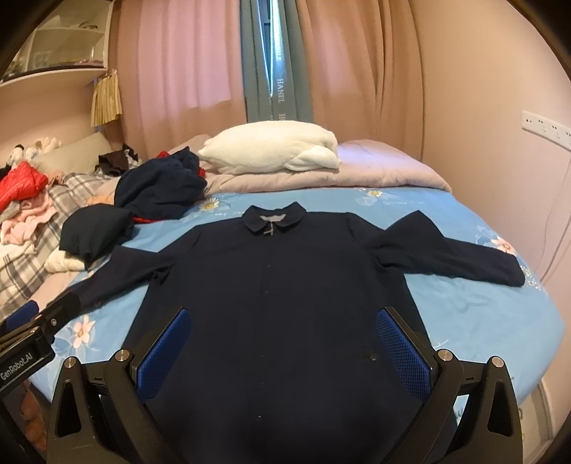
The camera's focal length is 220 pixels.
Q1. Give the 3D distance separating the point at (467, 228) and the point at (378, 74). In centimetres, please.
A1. 119.8 centimetres

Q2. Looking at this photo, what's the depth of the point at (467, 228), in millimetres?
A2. 478 millimetres

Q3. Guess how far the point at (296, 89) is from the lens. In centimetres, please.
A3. 113.1 centimetres

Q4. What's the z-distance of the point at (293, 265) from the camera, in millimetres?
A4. 425 millimetres

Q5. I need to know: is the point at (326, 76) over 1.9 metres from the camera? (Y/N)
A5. N

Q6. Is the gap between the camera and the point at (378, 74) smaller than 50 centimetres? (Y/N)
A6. N

